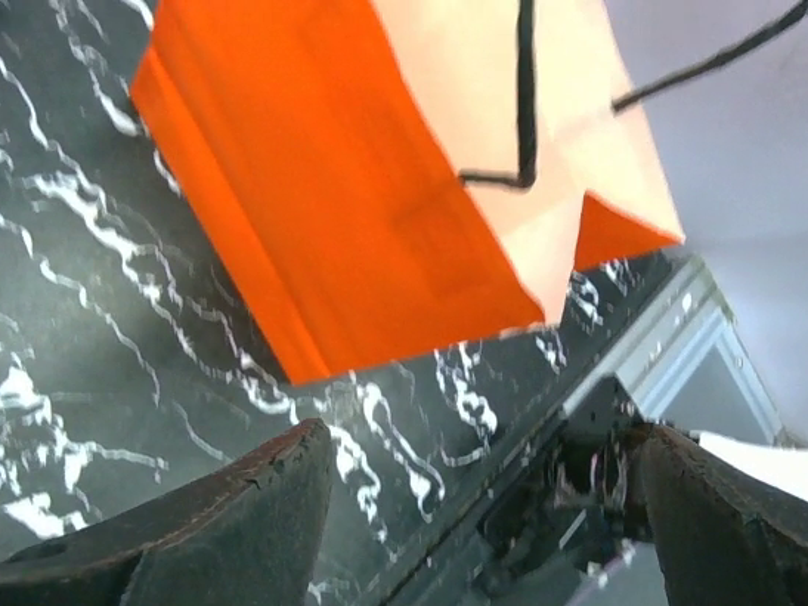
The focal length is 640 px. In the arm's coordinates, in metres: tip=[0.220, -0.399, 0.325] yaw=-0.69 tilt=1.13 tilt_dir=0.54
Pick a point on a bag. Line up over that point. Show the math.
Bag: at (330, 110)
Where the gripper would land: (199, 445)
Offset right in the image ≈ -0.003 m
Offset up in the image ≈ 0.129 m
Image right, in the arm's axes = (cos(yaw), sin(yaw)) = (cos(-0.69), sin(-0.69)) = (0.771, -0.637)
Image up, in the arm's axes = (-sin(yaw), cos(yaw)) = (0.637, 0.771)
Move = offset right · image right + offset up · image up = -0.003 · (0.771, -0.637) + 0.129 · (0.637, 0.771) = (0.080, 0.101) m
Goal = tip + move = (0.220, -0.399) + (0.080, 0.101) = (0.300, -0.298) m
Length of the move = √(0.080² + 0.101²) = 0.129 m
Lined up already (within 0.02 m)? 0.129 ≥ 0.02, so no
